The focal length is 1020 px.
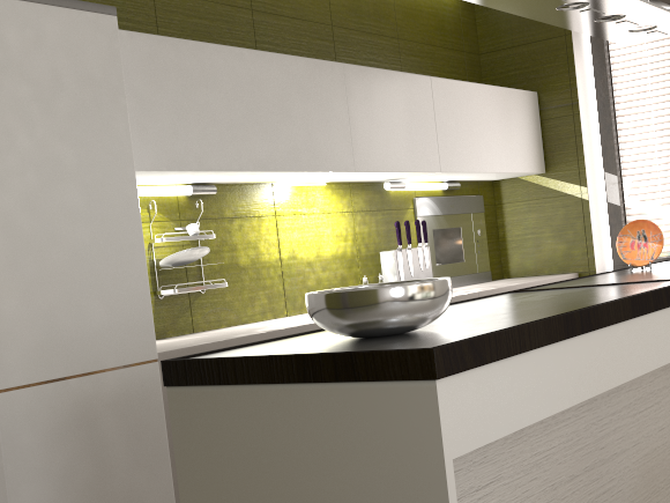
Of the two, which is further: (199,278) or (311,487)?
(199,278)

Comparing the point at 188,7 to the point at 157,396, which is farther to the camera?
the point at 188,7

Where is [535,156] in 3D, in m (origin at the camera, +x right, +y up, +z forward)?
(1.05, 0.50, 5.34)

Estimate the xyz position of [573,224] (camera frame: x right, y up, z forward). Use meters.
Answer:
(1.26, 0.14, 5.36)

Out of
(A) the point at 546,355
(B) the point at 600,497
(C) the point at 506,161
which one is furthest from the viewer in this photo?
(C) the point at 506,161

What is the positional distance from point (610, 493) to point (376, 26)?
9.26 ft

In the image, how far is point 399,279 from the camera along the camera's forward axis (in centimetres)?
458

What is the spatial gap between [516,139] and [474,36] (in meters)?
0.76

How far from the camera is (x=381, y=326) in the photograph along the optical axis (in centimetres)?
205

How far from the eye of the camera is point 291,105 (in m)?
3.81

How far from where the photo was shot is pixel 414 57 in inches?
201

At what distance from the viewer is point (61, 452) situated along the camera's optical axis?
273 centimetres

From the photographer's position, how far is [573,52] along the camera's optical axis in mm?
5297

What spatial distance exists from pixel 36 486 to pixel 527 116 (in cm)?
343

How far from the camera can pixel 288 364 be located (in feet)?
6.24

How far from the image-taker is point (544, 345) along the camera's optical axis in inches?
79.5

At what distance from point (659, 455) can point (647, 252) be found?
1.00 meters

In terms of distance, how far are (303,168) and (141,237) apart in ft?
3.16

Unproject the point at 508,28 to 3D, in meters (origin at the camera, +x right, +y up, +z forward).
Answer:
(0.94, 1.20, 5.52)

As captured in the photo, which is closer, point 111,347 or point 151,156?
point 111,347

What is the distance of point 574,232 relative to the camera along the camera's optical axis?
535cm

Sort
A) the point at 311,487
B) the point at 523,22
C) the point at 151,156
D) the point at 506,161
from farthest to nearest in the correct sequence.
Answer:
the point at 523,22 > the point at 506,161 > the point at 151,156 > the point at 311,487

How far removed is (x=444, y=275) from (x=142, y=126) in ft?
7.43
